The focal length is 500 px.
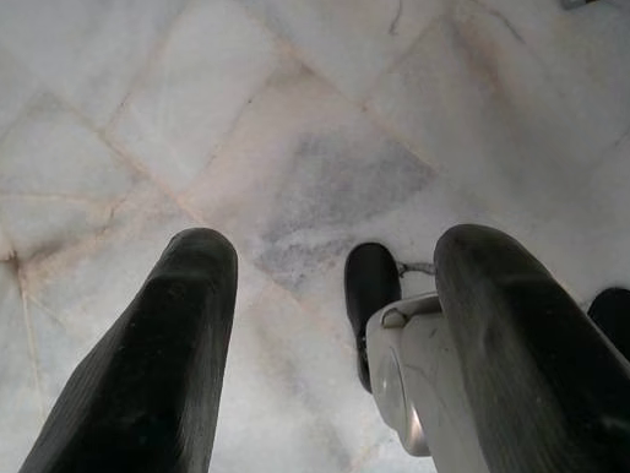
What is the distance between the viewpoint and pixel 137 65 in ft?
2.18

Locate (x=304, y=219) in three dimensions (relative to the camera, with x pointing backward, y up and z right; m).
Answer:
(-0.656, 0.022, -0.015)

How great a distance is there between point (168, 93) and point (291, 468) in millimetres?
530

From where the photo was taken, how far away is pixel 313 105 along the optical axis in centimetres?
65.2

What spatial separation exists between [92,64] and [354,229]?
0.42m

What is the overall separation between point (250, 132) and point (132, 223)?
0.20 metres

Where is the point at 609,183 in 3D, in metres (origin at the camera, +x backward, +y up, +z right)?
(-0.641, 0.069, 0.377)

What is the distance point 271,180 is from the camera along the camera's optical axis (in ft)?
2.16

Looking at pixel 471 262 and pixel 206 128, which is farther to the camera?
pixel 206 128

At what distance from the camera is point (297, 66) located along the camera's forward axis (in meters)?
0.65

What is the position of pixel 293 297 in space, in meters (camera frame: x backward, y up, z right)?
(-0.660, -0.080, -0.030)

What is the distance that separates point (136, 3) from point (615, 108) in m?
0.65

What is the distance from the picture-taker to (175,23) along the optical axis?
65.8 cm

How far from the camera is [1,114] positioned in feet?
2.22

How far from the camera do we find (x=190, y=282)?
0.07 metres

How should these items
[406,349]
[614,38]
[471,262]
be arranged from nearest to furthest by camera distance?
[471,262] < [406,349] < [614,38]

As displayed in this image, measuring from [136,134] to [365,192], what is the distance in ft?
1.05

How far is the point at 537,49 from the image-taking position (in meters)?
0.64

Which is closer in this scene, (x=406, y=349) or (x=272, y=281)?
(x=406, y=349)

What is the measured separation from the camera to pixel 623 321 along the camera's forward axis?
62.7 centimetres

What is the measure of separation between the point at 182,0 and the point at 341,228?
37.3 cm

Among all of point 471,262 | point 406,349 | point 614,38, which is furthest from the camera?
point 614,38
